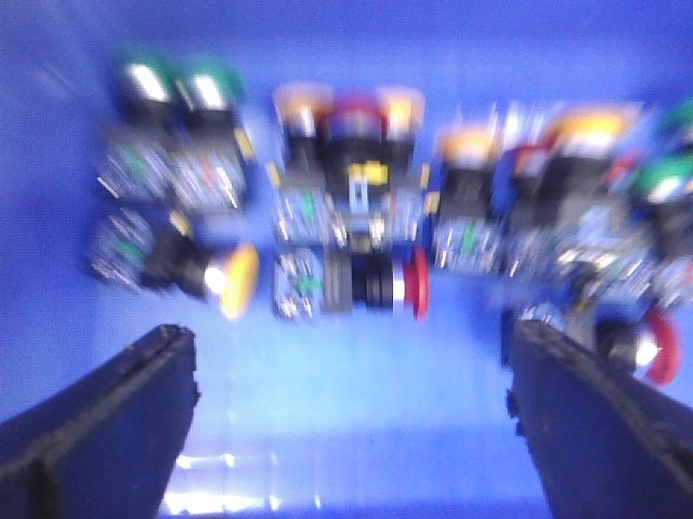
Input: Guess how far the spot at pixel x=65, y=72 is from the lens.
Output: Approximately 0.228 metres.
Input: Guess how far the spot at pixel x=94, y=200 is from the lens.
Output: Approximately 0.253 metres.
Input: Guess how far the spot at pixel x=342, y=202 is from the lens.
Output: Approximately 0.256 metres.
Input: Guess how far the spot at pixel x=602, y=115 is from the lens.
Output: Approximately 0.246 metres.
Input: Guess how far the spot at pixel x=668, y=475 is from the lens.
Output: Approximately 0.064 metres.
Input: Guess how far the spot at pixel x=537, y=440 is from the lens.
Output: Approximately 0.104 metres.
